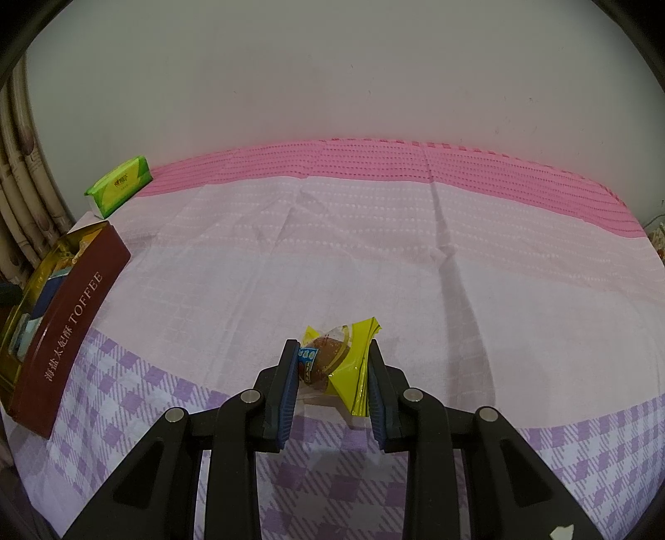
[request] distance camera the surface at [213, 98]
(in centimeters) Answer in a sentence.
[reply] I'd estimate 34.1 centimetres.
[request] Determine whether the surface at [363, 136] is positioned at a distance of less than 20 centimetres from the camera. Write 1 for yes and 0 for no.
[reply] 0
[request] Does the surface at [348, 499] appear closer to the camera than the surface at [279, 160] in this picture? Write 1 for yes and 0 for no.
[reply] 1
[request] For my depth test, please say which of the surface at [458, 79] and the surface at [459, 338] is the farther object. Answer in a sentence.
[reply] The surface at [458, 79] is the more distant one.
